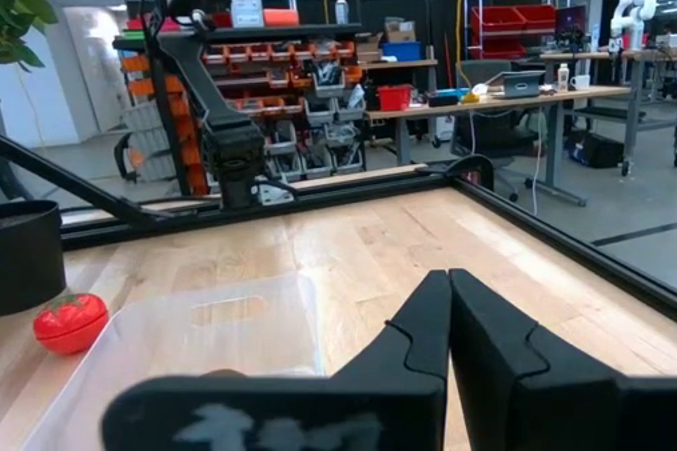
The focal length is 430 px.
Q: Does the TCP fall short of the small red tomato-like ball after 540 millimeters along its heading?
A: No.
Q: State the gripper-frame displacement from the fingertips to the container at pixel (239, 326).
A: 171 millimeters to the left / 196 millimeters down / 257 millimeters forward.
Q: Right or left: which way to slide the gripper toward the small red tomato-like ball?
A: Left.
